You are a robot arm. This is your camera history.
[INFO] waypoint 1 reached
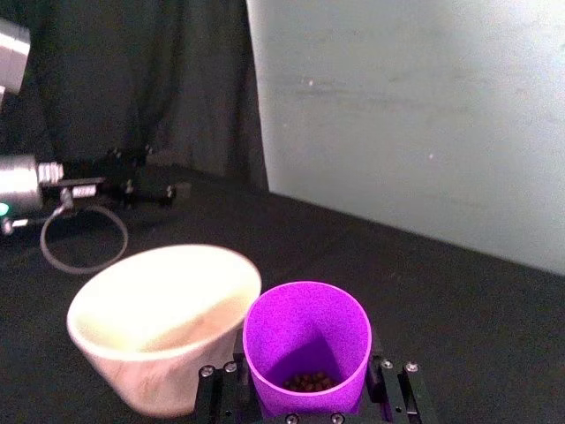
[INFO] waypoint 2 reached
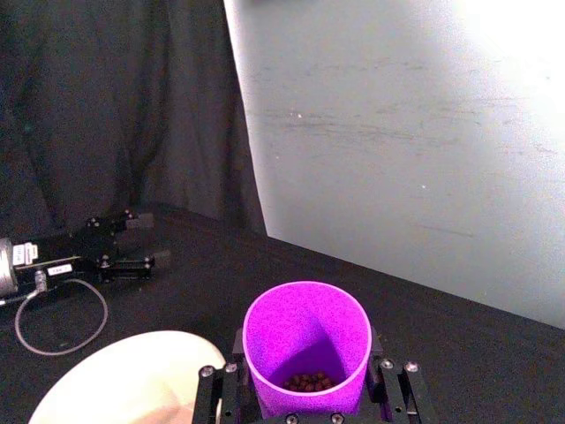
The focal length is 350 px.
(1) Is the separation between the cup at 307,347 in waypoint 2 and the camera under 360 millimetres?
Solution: Yes.
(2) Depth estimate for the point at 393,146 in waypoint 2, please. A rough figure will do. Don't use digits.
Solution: Seven hundred thirty-nine millimetres.
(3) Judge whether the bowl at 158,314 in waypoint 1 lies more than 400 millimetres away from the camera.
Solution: No.
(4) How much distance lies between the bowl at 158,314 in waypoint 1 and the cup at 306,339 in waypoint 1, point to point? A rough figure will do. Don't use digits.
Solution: One hundred eighty-seven millimetres.
